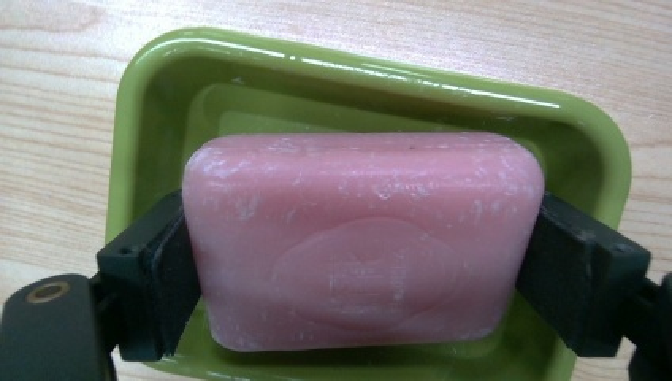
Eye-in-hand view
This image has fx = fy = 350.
How far away does the pink soap bar sit from the point where this was shot in inches? Round it. Say it as you would aloud.
Answer: three inches
I'm about to grab the pink soap bar. How wide is it in inches? Round it. Say it as you would aloud.
Answer: two inches
How long do you think the pink soap bar is in inches? Round it. Say it as you would aloud.
Answer: three inches
